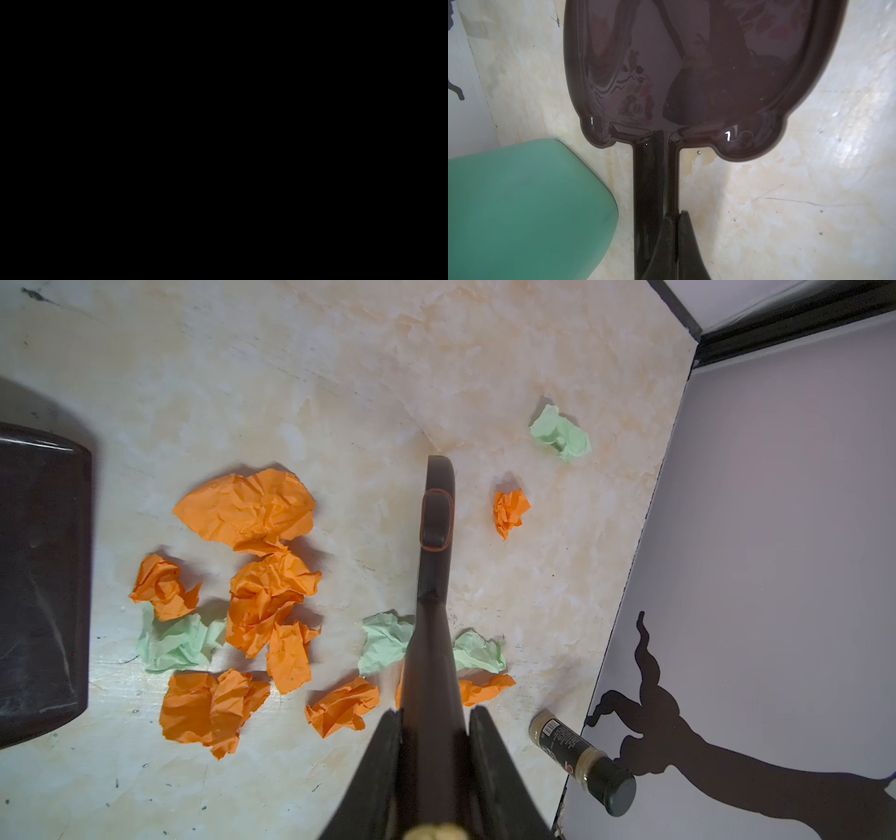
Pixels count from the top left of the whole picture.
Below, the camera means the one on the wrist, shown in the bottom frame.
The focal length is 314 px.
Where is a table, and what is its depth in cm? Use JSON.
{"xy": [339, 353], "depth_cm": 23.6}
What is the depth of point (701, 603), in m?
0.409
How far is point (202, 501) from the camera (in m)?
0.207
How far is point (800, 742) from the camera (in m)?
0.312
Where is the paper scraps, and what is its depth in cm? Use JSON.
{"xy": [248, 512], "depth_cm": 21.9}
